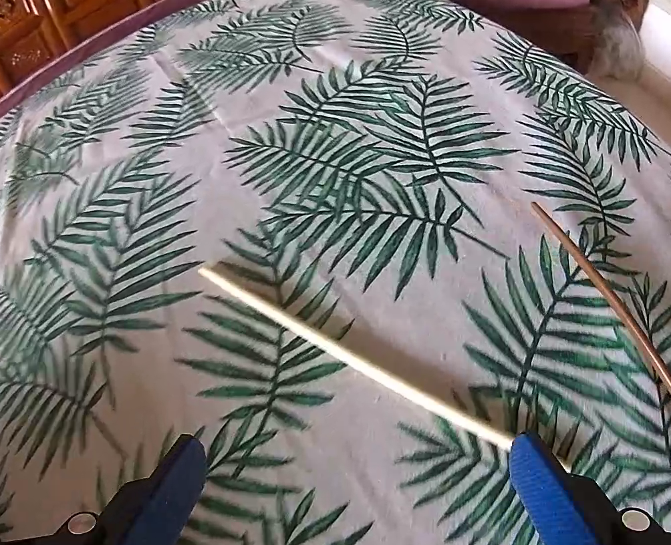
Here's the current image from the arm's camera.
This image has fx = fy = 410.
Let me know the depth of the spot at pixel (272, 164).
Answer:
243 mm.
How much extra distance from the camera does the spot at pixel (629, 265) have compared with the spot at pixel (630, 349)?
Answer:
26 mm.
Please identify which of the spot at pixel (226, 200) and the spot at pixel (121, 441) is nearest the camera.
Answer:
The spot at pixel (121, 441).
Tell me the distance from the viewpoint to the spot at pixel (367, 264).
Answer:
198 mm.
